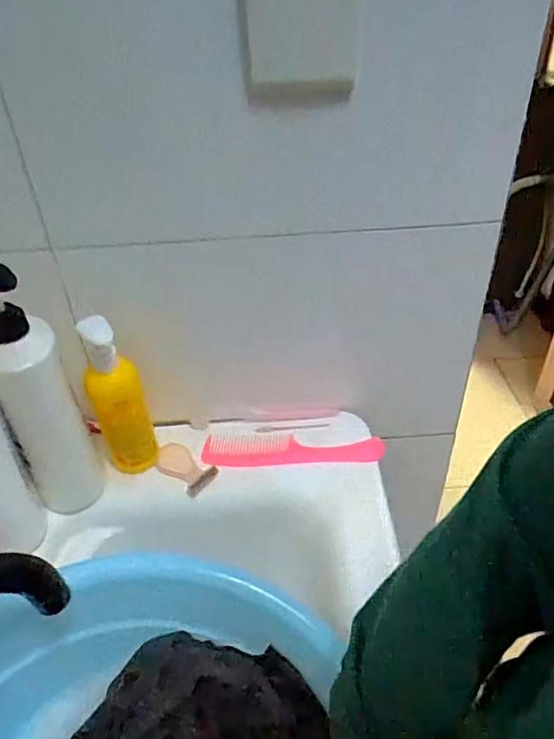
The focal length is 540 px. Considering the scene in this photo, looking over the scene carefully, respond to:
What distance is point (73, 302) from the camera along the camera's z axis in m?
0.604

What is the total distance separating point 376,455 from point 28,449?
0.370 meters

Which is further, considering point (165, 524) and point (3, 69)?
point (165, 524)

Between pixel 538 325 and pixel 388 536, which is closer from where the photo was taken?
pixel 388 536

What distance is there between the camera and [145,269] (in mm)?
591

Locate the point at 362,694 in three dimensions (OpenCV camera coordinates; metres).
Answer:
(0.052, 0.197, 0.333)

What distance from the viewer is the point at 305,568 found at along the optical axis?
0.549 meters

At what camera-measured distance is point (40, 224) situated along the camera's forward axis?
1.755ft

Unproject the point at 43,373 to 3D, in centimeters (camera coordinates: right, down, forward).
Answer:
(-21.9, 0.4, 51.0)

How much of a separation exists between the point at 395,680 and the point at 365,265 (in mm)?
410

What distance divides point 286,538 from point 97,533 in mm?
217

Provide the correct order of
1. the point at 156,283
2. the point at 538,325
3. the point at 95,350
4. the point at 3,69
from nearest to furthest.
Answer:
1. the point at 3,69
2. the point at 95,350
3. the point at 156,283
4. the point at 538,325

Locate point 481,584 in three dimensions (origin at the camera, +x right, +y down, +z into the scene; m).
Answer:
(0.112, 0.118, 0.301)

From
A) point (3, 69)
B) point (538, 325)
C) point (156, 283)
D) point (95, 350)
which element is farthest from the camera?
point (538, 325)

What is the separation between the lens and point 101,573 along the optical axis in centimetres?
43.5

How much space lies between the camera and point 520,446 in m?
0.294

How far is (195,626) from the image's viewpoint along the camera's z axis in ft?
1.501

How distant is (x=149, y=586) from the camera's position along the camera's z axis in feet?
1.464

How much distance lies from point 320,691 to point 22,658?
0.755 feet

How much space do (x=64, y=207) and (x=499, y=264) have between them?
0.455 metres

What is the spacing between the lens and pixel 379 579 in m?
0.526

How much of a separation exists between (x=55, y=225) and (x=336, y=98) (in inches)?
11.69

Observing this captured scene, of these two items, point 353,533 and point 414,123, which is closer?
point 414,123
